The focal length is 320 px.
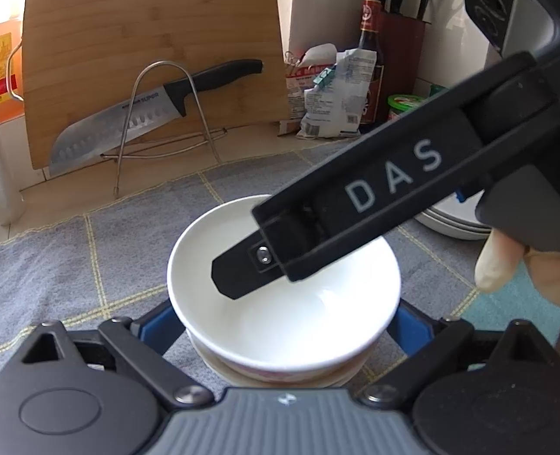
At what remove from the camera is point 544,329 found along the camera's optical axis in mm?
229

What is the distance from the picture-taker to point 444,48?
50.1 cm

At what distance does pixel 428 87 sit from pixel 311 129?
0.942ft

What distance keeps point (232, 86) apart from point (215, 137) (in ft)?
0.370

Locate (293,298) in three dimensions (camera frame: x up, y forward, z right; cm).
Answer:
(-4.1, 18.6, 0.8)

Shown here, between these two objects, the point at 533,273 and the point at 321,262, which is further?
the point at 533,273

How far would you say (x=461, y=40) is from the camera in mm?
463

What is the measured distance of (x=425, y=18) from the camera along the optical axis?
19.78 inches

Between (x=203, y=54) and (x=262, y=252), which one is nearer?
(x=262, y=252)

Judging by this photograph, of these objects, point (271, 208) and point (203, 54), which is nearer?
point (271, 208)

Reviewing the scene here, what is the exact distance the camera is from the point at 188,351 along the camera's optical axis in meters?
0.216

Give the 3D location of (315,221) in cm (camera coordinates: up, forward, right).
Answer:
(0.1, 7.0, 0.8)

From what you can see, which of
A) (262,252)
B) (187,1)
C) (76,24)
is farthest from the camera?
(187,1)

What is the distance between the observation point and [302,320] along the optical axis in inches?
6.80

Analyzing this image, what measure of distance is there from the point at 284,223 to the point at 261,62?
0.380 metres

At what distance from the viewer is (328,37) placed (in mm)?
534

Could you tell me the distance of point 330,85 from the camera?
1.566 feet

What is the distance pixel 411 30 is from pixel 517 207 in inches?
21.64

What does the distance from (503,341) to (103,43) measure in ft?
1.453

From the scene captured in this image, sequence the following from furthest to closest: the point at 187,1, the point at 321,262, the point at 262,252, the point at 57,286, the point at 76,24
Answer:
the point at 187,1 → the point at 76,24 → the point at 57,286 → the point at 262,252 → the point at 321,262

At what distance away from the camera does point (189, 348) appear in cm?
21.7

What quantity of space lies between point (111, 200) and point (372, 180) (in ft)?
1.205

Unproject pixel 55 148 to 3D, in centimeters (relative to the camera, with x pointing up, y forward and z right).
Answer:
(9.2, 30.7, -26.6)
